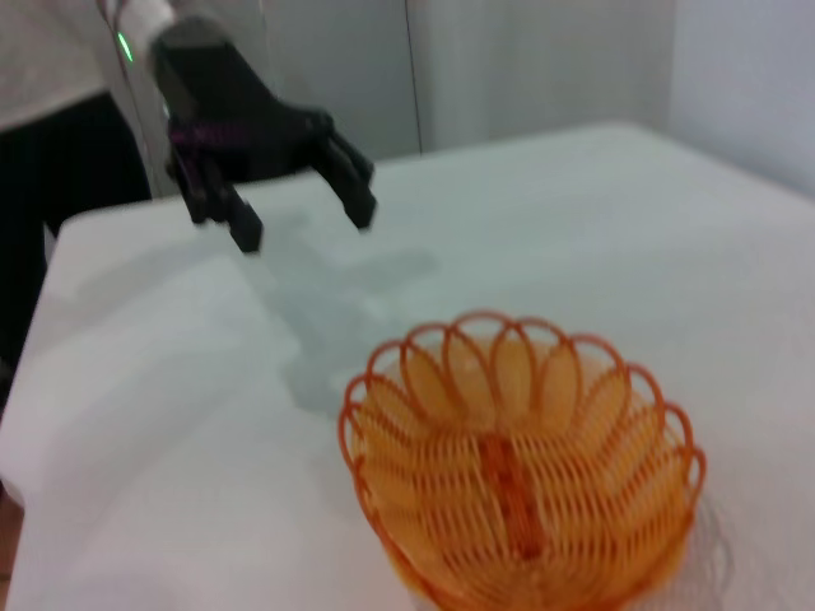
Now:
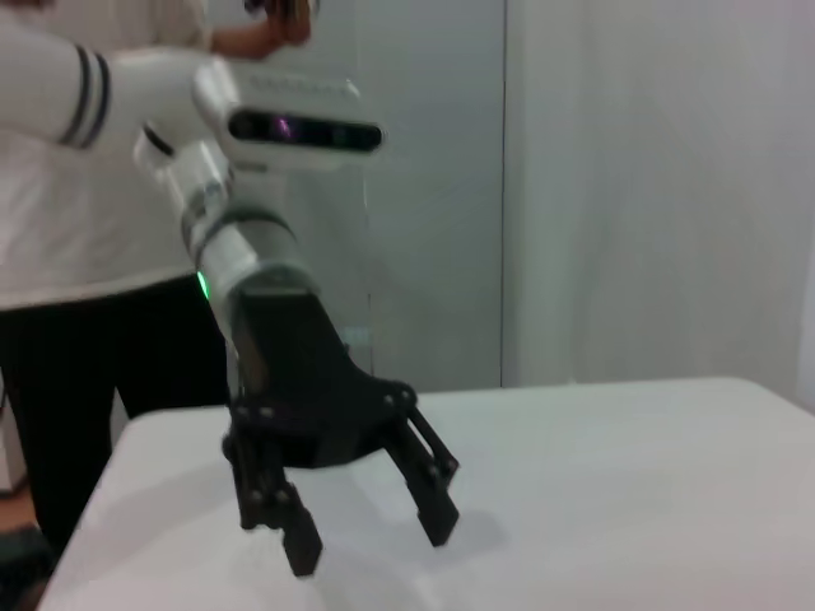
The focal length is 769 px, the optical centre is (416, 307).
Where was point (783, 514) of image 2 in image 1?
[641, 221]
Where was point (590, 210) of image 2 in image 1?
out of view
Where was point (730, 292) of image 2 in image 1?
[617, 46]
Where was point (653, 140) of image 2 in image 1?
out of view
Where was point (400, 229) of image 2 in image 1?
[299, 25]
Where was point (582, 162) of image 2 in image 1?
out of view
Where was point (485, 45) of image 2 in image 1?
out of view
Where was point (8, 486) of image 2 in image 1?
out of view
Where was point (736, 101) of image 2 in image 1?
out of view
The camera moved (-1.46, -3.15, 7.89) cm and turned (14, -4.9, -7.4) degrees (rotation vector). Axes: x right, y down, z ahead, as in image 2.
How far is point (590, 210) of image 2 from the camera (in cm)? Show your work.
Match in image 1: out of view, so can't triangulate
Estimated depth ~ 146.2 cm
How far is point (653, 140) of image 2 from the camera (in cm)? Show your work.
Match in image 1: out of view, so can't triangulate
Estimated depth ~ 123.2 cm
